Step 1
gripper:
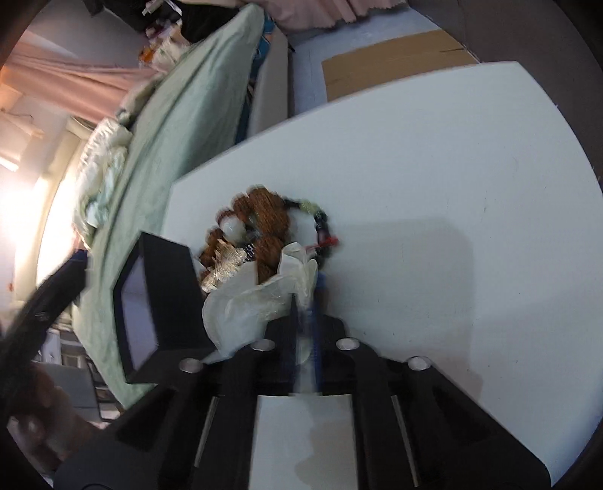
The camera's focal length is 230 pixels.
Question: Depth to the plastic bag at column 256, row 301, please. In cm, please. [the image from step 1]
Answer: 11.8 cm

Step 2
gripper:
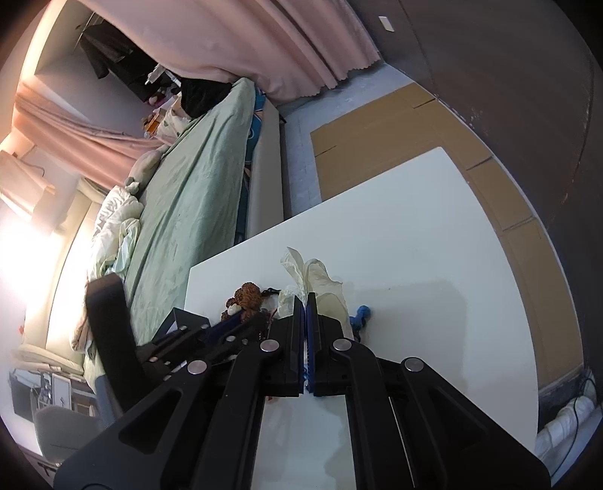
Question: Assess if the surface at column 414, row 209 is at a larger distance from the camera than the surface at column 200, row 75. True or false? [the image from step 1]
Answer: false

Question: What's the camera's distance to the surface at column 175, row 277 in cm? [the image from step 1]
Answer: 18.6 cm

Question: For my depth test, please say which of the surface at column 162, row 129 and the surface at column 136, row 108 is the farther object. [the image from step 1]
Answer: the surface at column 136, row 108

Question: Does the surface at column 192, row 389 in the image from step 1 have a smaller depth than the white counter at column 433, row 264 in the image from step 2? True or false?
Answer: true

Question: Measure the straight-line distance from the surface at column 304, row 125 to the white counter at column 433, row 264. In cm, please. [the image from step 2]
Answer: 138.2 cm

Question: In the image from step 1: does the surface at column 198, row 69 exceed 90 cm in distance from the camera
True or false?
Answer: false

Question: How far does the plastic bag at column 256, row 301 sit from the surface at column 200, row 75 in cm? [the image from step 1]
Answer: 70.5 cm

